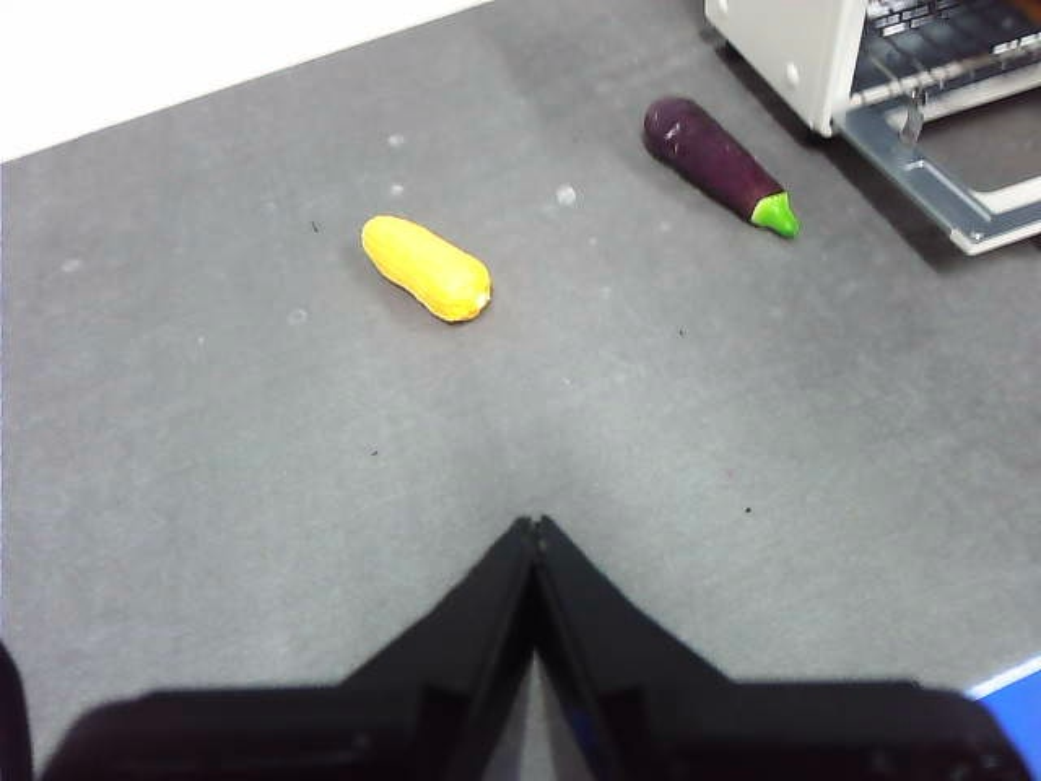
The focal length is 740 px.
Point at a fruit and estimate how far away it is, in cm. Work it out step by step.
Location: (426, 269)
Edges: (406, 290), (445, 240)
Apparent size = √((445 − 406)² + (290 − 240)²) = 63 px
Physical size ≈ 4.5 cm
Distance from the camera = focal length × physical size ÷ apparent size = 740 × 4.5 ÷ 63 = 52.9 cm
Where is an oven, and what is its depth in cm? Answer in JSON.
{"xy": [797, 49], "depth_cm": 53.9}
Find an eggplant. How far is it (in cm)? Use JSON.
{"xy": [716, 163], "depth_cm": 54.4}
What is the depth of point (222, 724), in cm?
5.4
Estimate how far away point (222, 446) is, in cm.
49.4
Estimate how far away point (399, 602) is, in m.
0.41
